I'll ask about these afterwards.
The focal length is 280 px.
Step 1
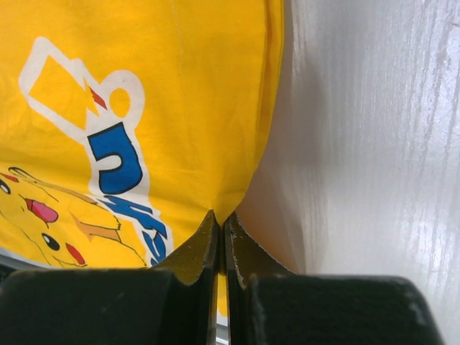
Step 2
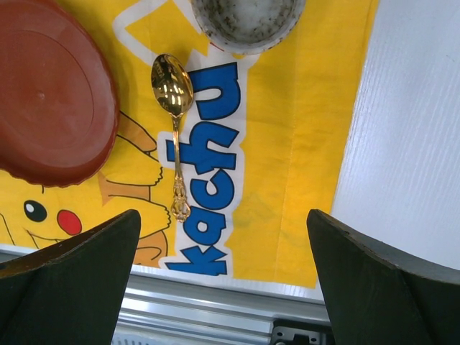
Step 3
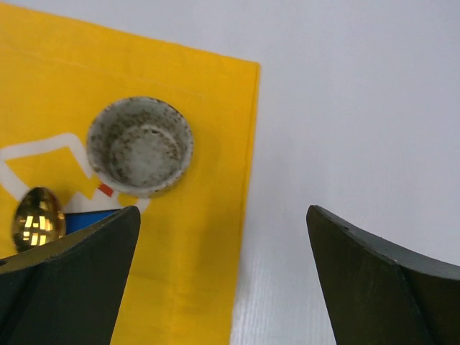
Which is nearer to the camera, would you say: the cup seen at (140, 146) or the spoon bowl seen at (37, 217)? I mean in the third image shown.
The spoon bowl.
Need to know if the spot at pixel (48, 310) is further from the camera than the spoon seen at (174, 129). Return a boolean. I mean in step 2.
False
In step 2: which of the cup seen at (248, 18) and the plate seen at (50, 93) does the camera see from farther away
The plate.
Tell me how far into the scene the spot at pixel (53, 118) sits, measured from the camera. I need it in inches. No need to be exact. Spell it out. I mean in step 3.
Nine inches.
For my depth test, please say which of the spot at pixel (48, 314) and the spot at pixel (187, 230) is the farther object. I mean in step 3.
The spot at pixel (187, 230).
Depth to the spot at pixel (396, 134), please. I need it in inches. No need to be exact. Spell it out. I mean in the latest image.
Eleven inches.
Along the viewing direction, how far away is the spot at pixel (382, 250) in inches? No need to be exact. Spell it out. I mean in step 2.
Four inches.
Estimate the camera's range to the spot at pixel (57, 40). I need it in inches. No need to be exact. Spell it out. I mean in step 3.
Ten inches.
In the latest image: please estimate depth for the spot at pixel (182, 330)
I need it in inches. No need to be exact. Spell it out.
Eight inches.
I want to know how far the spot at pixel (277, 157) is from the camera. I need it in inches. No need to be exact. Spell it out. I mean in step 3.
Ten inches.
